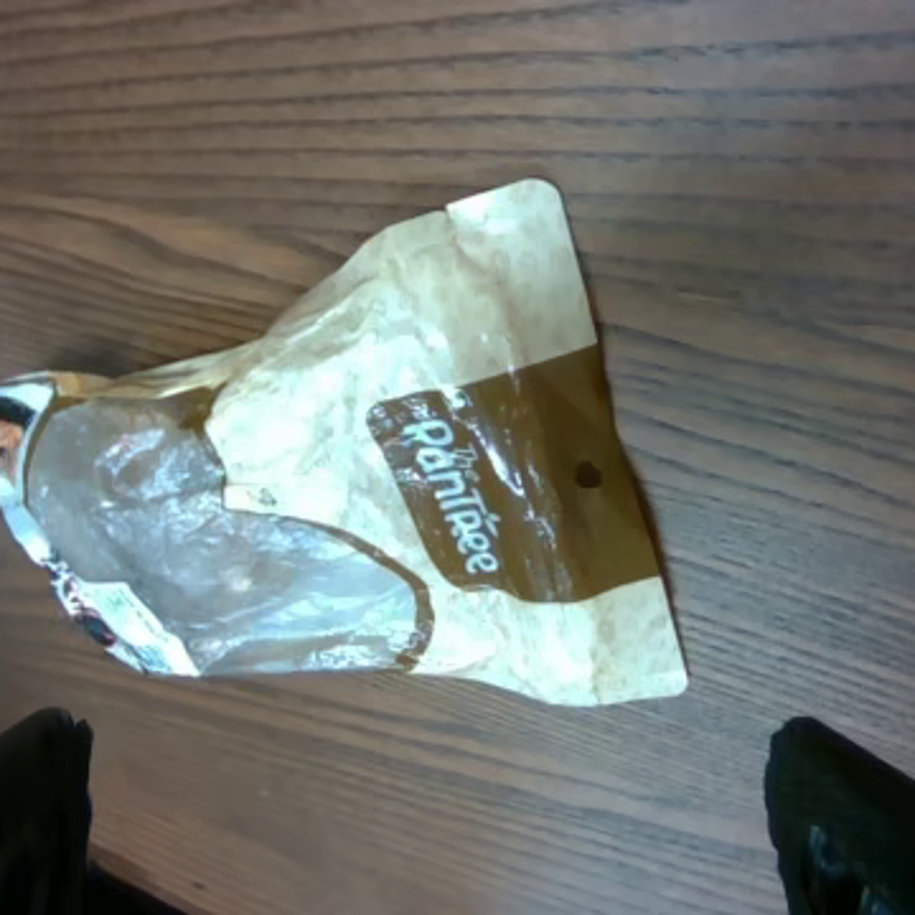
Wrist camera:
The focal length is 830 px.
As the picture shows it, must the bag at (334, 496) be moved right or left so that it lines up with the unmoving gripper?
Right.

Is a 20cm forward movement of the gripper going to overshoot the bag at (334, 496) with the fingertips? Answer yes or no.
Yes.

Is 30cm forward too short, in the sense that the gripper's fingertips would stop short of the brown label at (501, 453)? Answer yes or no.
No.

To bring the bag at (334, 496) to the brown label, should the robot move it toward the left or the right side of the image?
Right.

